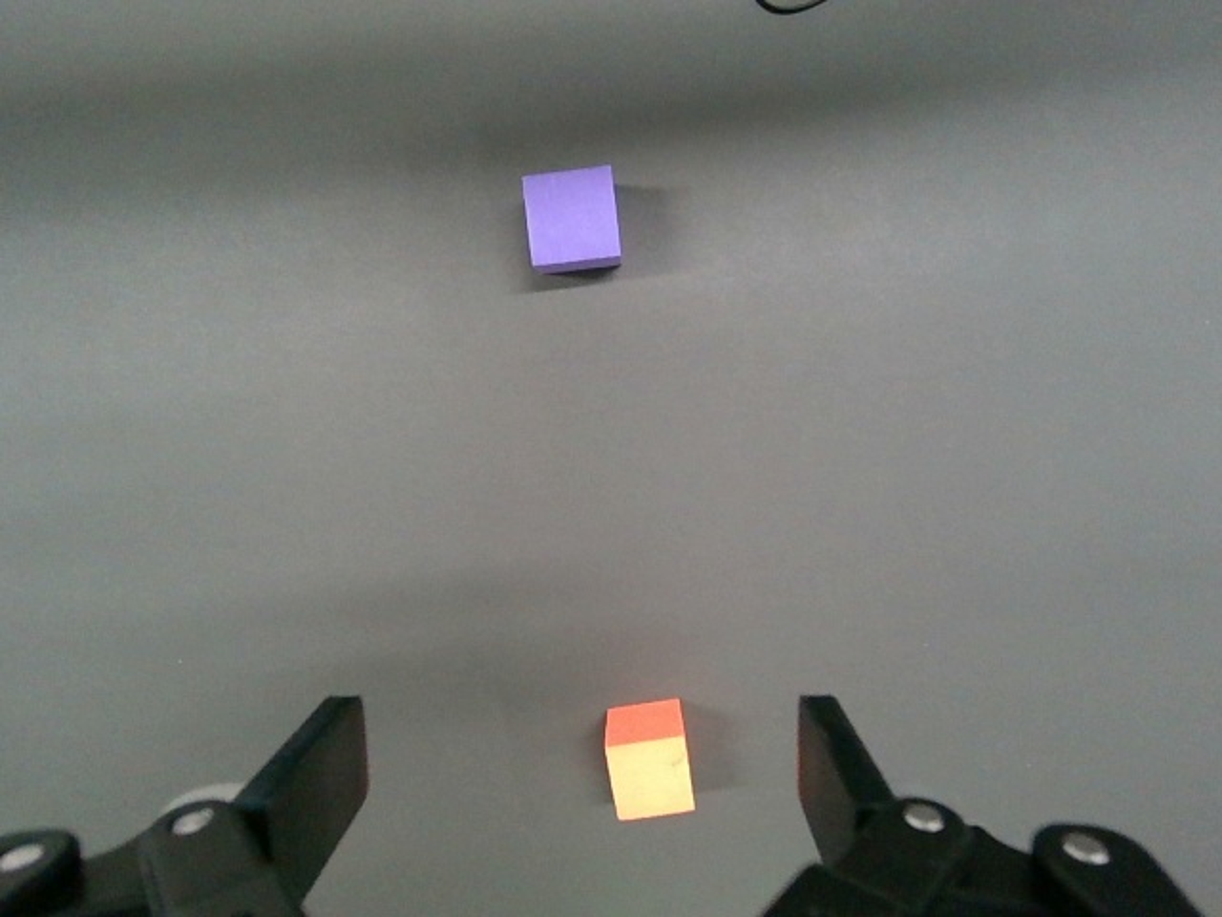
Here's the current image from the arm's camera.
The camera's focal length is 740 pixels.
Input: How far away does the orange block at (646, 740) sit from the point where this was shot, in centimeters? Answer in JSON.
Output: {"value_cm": 55.6}
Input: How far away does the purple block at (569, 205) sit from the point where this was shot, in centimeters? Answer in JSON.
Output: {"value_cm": 50.3}
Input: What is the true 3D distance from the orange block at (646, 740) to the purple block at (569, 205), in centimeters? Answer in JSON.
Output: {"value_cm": 39.2}
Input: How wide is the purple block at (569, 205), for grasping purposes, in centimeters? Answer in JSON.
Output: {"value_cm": 6.2}
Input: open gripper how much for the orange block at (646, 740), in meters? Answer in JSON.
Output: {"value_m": 0.061}
